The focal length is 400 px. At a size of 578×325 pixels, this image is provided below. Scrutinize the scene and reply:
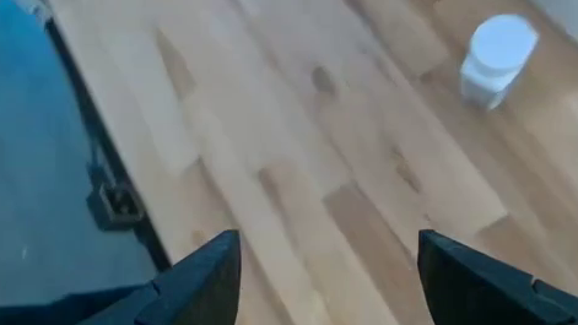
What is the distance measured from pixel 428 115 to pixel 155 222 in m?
0.319

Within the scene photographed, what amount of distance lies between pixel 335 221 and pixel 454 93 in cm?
16.1

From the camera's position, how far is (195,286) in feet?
0.237

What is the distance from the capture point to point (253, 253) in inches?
16.12

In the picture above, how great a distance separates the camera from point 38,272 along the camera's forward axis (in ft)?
5.559

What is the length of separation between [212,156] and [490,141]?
0.279 meters

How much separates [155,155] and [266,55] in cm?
17.5

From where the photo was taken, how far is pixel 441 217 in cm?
34.9

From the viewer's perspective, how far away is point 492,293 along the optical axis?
7.1 cm

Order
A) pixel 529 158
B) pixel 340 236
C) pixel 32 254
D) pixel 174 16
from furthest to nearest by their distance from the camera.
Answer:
pixel 32 254
pixel 174 16
pixel 340 236
pixel 529 158

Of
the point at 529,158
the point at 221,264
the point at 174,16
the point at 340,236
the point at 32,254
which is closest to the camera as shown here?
the point at 221,264

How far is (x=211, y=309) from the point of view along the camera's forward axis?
78mm

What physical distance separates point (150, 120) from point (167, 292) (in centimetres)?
44.6

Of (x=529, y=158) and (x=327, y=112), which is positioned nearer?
(x=529, y=158)

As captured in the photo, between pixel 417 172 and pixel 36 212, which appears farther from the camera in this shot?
pixel 36 212

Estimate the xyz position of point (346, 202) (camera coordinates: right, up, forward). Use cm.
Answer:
(5.6, -3.9, 38.2)

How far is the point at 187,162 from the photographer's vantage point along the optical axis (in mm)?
456

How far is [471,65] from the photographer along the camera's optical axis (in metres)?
0.299

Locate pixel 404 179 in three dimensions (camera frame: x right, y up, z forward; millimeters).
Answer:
(106, -16, 366)

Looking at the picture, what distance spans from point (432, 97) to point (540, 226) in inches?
5.63

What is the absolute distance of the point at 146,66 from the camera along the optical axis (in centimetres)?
49.9

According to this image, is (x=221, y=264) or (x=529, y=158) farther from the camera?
(x=529, y=158)

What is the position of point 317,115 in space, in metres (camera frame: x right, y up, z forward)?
(0.029, 0.047, 0.406)
